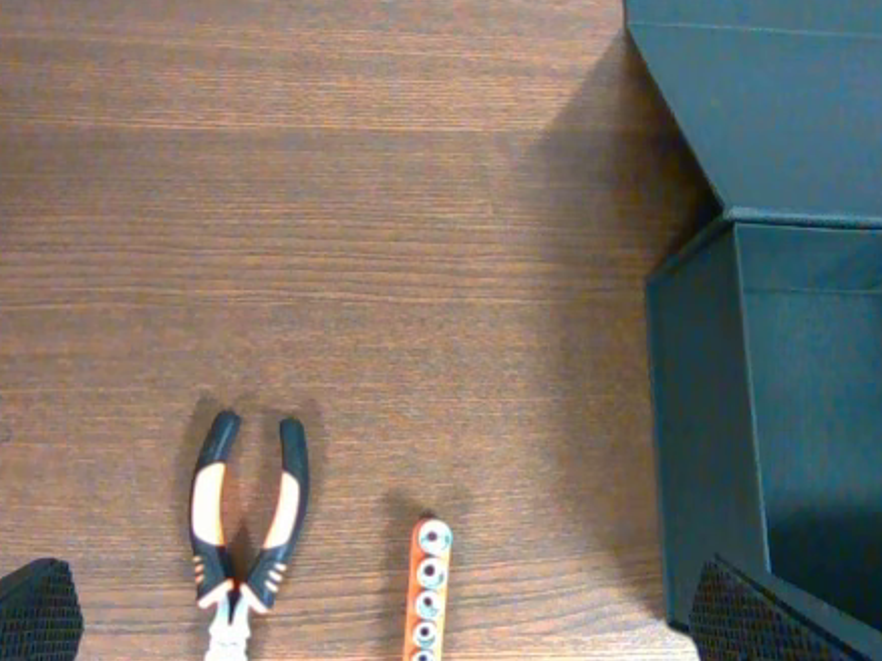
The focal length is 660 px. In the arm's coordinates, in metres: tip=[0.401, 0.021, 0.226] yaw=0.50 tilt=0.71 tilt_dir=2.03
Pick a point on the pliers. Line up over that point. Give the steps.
Pliers: pixel (248, 597)
Going straight down, the gripper lands at: (373, 545)
Offset right in the image ≈ -0.057 m
Offset up in the image ≈ -0.023 m
Image right, in the arm's axes = (cos(yaw), sin(yaw)) = (cos(0.50), sin(0.50)) = (0.878, 0.479)
Image up, in the arm's axes = (-sin(yaw), cos(yaw)) = (-0.479, 0.878)
Move = offset right · image right + offset up · image up = -0.057 · (0.878, 0.479) + (-0.023) · (-0.479, 0.878) = (-0.039, -0.047) m
Target = tip + move = (0.401, 0.021) + (-0.039, -0.047) = (0.362, -0.026) m
Length of the move = √((-0.039)² + (-0.047)²) = 0.061 m
Lined up to begin with (within 0.02 m)? 0.061 ≥ 0.02, so no
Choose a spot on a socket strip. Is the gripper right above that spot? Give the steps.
Socket strip: pixel (431, 537)
Going straight down, the gripper lands at: (373, 545)
Offset right in the image ≈ 0.027 m
Offset up in the image ≈ 0.004 m
Image right, in the arm's axes = (cos(yaw), sin(yaw)) = (cos(0.50), sin(0.50)) = (0.878, 0.479)
Image up, in the arm's axes = (-sin(yaw), cos(yaw)) = (-0.479, 0.878)
Move = offset right · image right + offset up · image up = 0.027 · (0.878, 0.479) + 0.004 · (-0.479, 0.878) = (0.022, 0.016) m
Target = tip + move = (0.401, 0.021) + (0.022, 0.016) = (0.423, 0.037) m
Length of the move = √(0.022² + 0.016²) = 0.027 m
Lined up (within 0.02 m)? 0.027 ≥ 0.02, so no
